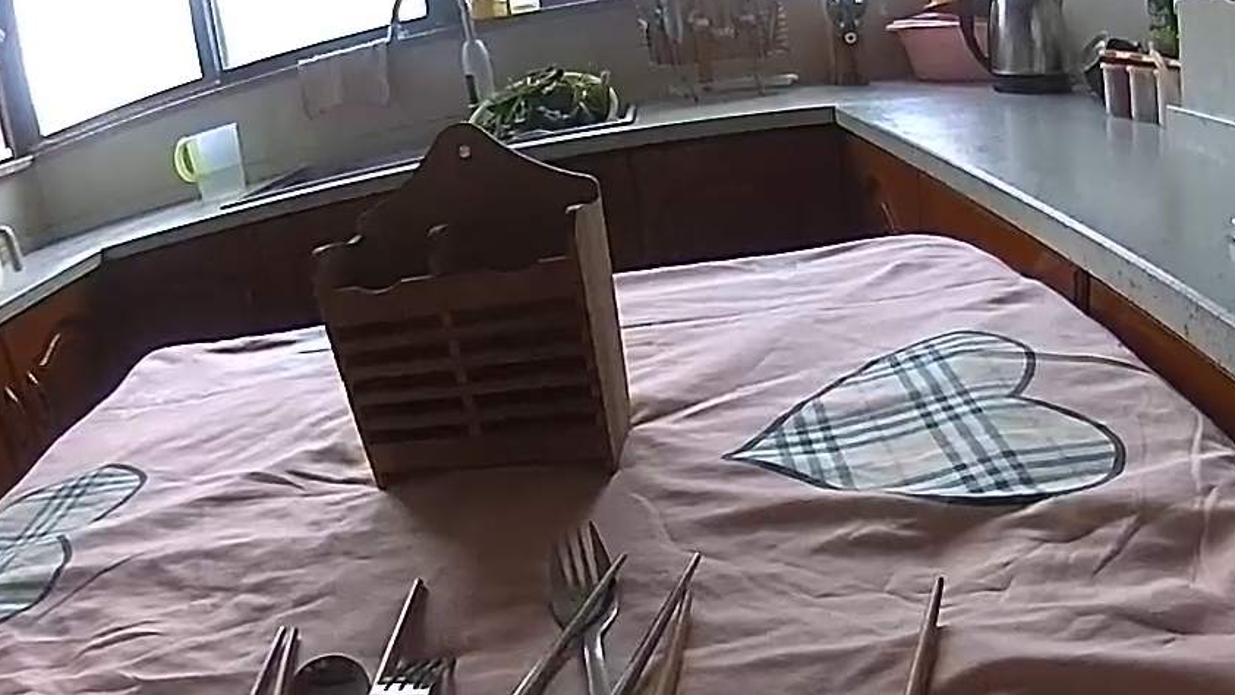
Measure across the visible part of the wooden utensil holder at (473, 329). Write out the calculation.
Physical size ~ 18.7 cm
Edge pixels: (444, 133), (488, 467)
Size in the image = sqrt((488 - 444)**2 + (467 - 133)**2) = 337 px
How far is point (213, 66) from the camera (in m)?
2.032
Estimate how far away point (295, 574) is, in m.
0.422
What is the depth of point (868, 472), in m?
0.426
